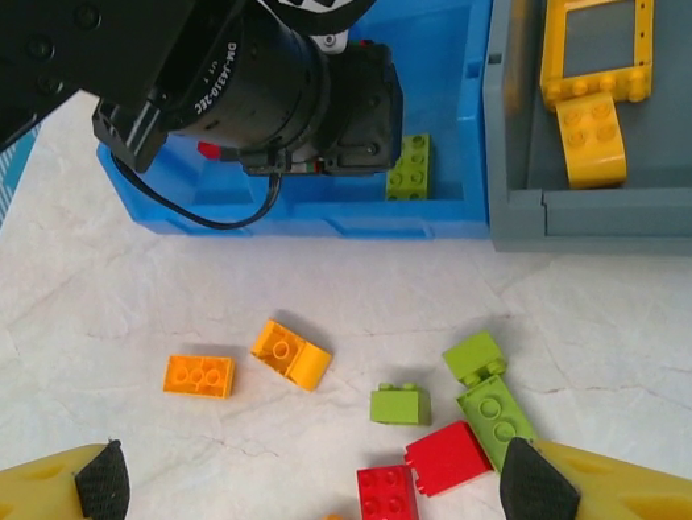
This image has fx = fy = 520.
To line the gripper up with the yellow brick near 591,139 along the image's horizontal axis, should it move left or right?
Right
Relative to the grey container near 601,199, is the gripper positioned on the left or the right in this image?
Left
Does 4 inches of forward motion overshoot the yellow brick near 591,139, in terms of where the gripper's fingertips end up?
No
